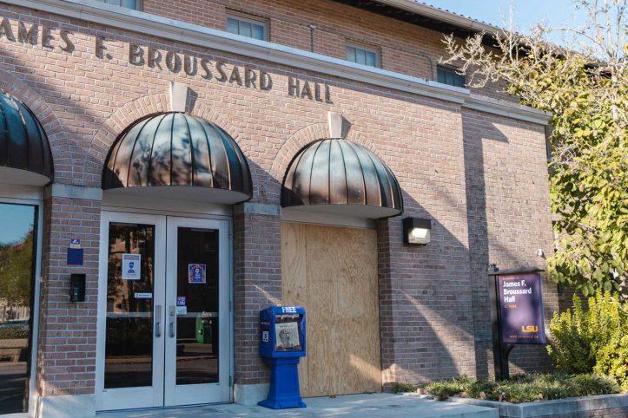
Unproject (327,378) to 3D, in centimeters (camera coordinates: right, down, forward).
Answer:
(19, 262, 1133)

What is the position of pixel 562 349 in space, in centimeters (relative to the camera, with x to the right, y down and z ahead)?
(401, 228, 1224)

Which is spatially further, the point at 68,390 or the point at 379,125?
the point at 379,125

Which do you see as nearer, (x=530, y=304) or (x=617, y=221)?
(x=530, y=304)

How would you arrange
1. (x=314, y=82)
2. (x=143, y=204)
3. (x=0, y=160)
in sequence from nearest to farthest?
(x=0, y=160) < (x=143, y=204) < (x=314, y=82)

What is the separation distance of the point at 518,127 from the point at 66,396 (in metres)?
10.6

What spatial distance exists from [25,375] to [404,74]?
9.71m

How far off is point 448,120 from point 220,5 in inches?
187

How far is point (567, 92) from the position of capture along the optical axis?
584 inches

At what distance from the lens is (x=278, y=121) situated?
11196 millimetres

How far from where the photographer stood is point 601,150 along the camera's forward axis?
1375cm

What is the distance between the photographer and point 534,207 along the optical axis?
49.5ft

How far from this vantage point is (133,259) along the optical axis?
9641mm

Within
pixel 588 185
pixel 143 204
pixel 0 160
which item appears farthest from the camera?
pixel 588 185

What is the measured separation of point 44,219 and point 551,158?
10.9m

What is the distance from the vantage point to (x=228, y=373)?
1031cm

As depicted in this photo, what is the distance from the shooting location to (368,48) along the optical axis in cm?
1529

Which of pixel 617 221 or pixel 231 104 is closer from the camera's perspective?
pixel 231 104

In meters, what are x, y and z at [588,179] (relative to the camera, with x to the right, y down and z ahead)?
(5.09, -0.57, 13.94)

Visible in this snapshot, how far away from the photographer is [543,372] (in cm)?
1452

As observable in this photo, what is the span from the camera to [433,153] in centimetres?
1314

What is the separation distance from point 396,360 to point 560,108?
6.59 meters

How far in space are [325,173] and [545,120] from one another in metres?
6.85
